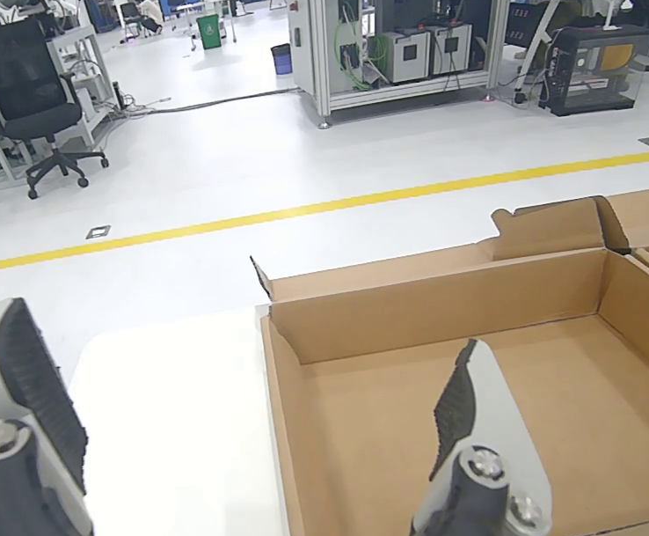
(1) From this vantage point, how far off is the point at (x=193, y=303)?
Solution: ~1.62 m
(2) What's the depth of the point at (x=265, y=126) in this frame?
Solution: ~3.21 m
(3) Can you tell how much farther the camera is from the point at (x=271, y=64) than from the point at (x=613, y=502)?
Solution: ~4.18 m
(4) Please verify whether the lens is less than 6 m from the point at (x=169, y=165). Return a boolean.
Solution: true
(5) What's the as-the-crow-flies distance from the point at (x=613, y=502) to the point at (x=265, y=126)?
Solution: ~3.22 m
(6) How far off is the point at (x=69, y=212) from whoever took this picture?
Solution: ~2.37 m
